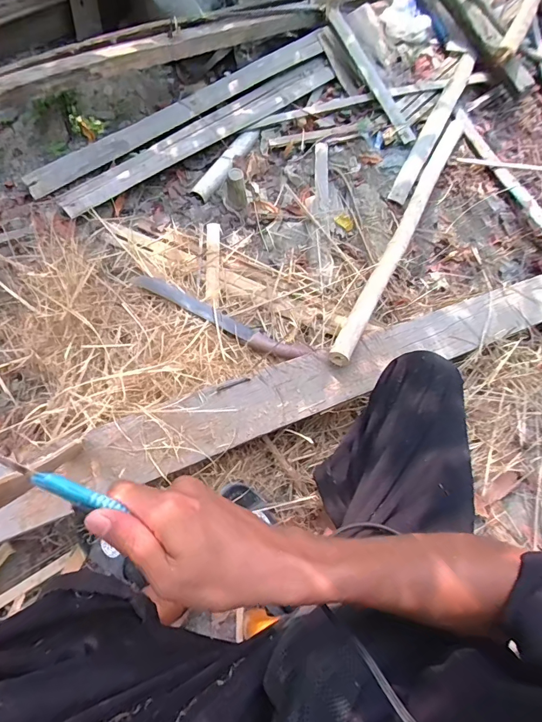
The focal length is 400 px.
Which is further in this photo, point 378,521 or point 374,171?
point 374,171

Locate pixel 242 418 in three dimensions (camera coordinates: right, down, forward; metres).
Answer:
(-0.047, 0.096, 0.661)

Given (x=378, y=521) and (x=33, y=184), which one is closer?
(x=378, y=521)

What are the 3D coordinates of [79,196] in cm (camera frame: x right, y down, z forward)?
(-45.5, -39.1, 94.1)

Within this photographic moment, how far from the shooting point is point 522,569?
0.973 feet

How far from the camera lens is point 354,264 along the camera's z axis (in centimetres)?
94.1

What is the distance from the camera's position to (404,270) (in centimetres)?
92.3

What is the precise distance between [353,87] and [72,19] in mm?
810

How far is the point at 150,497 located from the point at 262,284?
2.306 ft

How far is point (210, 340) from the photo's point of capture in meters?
0.812

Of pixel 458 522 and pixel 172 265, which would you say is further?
pixel 172 265

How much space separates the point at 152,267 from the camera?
880 mm

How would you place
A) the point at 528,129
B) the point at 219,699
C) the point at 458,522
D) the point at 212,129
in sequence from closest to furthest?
the point at 219,699, the point at 458,522, the point at 212,129, the point at 528,129

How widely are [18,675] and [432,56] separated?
1746 millimetres

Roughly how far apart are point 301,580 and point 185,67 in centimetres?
142.0

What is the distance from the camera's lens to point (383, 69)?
1218mm

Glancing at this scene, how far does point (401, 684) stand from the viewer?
340mm

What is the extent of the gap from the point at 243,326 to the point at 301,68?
90.4 centimetres

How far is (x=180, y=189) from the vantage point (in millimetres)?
1022

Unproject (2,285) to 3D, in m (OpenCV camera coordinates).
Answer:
(-0.515, -0.144, 0.761)

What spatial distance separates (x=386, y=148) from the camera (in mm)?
1084

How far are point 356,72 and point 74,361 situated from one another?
1.143 m

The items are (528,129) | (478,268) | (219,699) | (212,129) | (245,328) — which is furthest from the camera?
(528,129)
